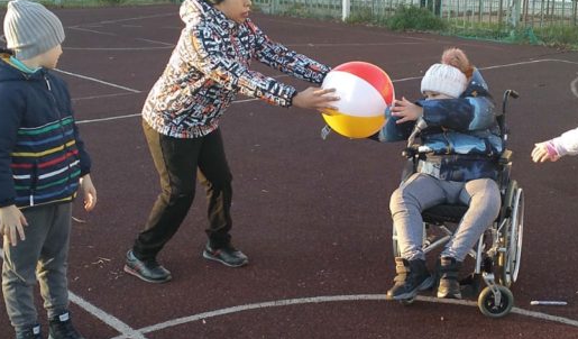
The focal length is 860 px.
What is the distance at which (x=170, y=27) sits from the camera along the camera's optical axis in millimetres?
21374

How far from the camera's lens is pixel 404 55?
1633 cm

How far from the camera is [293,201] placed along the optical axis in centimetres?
734

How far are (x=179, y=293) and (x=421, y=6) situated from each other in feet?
56.5

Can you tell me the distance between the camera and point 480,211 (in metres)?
4.93

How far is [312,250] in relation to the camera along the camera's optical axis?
614 cm

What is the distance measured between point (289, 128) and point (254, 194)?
270 centimetres

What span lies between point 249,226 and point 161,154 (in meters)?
1.46

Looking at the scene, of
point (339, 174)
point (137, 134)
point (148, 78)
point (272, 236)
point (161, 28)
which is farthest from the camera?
point (161, 28)

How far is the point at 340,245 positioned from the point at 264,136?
370 centimetres

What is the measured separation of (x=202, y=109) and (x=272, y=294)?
1.22 metres

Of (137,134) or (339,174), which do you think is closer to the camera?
(339,174)

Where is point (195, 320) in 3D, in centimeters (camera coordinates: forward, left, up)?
(504, 53, -87)

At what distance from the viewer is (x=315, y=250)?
614 cm

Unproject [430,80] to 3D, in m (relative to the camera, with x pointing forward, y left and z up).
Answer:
(5.19, -0.87, 0.55)

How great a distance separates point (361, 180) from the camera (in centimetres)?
795

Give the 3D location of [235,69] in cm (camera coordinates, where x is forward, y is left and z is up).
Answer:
(509, 31, 59)

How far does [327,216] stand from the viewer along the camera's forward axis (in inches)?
273

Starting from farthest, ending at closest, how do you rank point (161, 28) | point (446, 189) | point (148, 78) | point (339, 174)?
1. point (161, 28)
2. point (148, 78)
3. point (339, 174)
4. point (446, 189)

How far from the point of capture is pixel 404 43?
18357mm

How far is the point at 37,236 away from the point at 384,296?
6.90 ft

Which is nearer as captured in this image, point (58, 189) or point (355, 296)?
point (58, 189)

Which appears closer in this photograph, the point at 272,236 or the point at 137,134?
the point at 272,236
